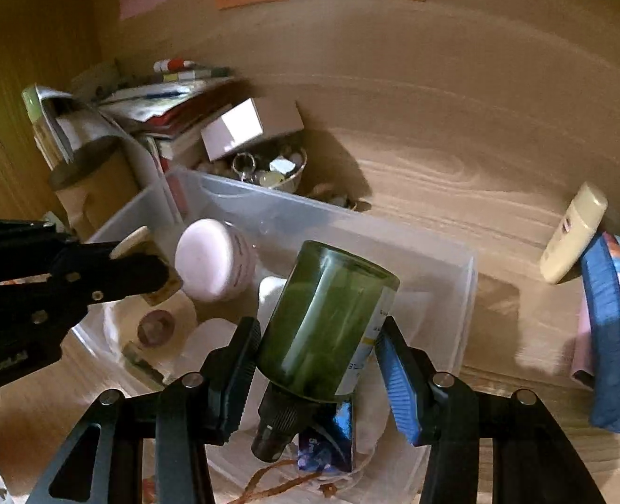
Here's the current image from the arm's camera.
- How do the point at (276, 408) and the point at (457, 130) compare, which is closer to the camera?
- the point at (276, 408)
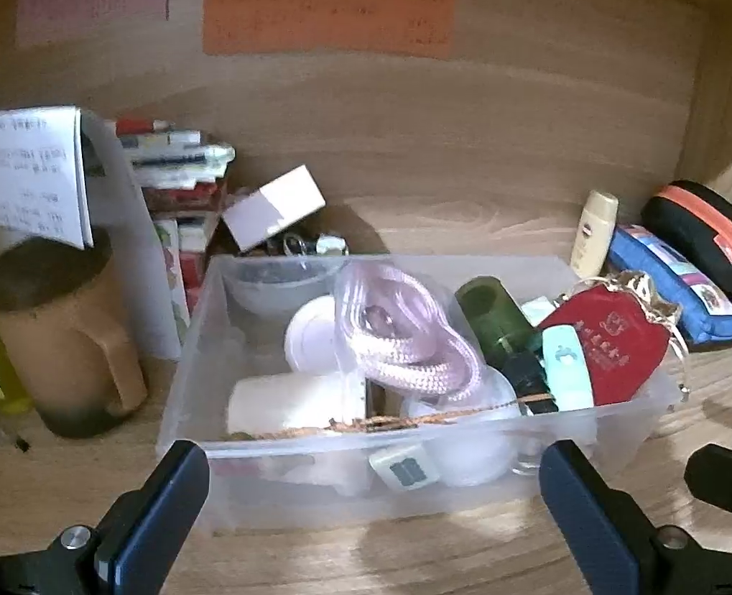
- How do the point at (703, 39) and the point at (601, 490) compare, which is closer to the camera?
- the point at (601, 490)
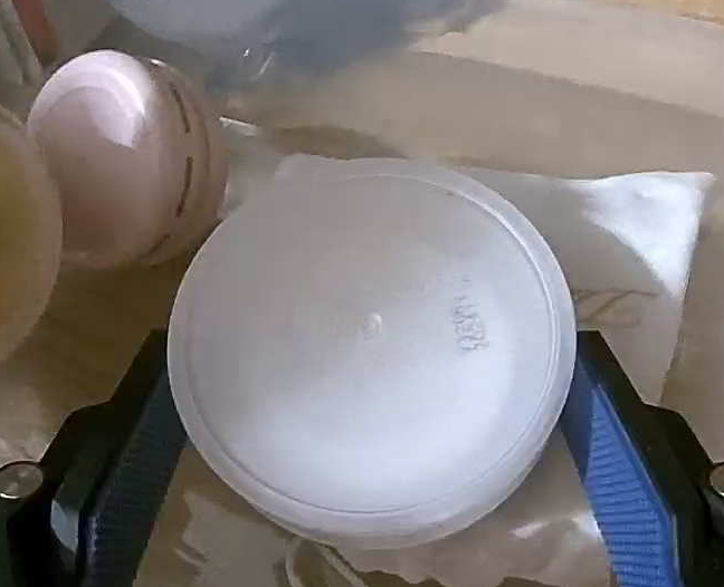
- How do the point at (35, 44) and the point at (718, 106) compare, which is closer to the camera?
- the point at (718, 106)
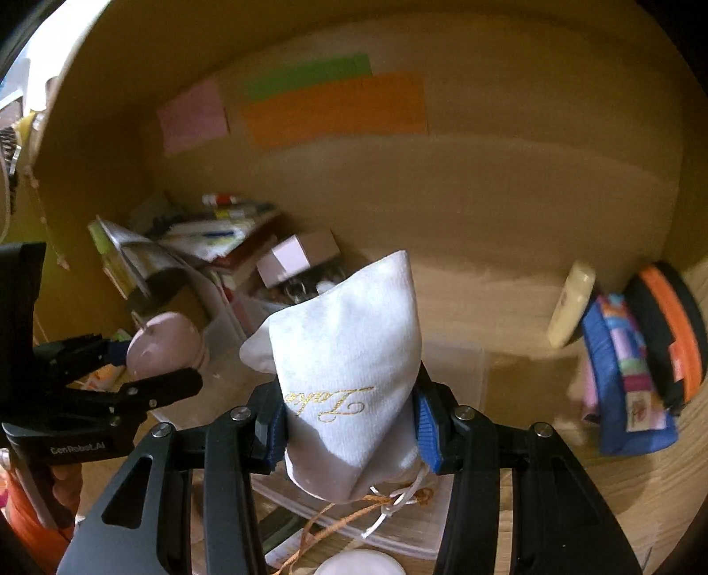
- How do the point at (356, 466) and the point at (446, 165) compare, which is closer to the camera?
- the point at (356, 466)
